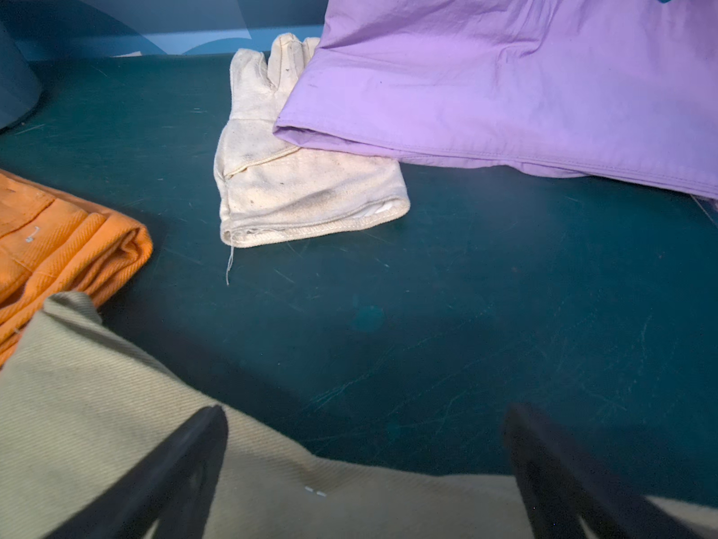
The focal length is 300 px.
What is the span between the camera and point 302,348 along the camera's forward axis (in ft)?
0.576

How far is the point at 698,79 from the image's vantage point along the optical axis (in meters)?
0.234

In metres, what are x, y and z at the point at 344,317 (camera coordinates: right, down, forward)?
(-0.009, 0.027, 0.185)

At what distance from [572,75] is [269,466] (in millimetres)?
335

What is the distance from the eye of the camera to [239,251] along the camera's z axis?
210 millimetres

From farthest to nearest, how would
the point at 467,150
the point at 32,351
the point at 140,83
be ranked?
the point at 140,83, the point at 467,150, the point at 32,351

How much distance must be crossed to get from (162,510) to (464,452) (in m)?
0.127

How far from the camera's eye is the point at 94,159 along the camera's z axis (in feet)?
0.878

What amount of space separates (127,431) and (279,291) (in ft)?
0.312

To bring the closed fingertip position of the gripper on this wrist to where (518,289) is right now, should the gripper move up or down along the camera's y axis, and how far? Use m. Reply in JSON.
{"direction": "up", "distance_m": 0.036}

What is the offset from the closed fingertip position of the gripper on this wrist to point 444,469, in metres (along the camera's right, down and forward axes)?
(0.040, 0.040, 0.049)

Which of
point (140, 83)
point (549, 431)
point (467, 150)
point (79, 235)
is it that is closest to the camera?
point (549, 431)

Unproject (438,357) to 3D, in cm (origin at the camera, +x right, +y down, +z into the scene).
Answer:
(4.5, 4.6, 17.2)

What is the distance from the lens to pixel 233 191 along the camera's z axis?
0.223 meters

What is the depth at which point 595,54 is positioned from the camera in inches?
9.97

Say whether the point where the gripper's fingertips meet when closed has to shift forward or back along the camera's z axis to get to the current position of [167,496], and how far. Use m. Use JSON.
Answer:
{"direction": "back", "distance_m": 0.026}

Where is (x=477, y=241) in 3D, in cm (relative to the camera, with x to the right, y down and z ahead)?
(8.3, -1.9, 21.2)

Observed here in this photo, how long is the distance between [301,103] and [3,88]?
0.916 feet

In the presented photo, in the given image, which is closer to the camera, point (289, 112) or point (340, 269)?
point (340, 269)

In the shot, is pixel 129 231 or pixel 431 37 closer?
pixel 129 231

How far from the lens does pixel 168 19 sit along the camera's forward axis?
336 mm

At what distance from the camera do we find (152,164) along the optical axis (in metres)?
0.261

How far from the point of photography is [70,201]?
208mm

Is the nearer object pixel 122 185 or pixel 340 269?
pixel 340 269

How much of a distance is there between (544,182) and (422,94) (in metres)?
0.121

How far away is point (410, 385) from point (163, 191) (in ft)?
0.768

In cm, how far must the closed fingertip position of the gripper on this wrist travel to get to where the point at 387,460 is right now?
6.4
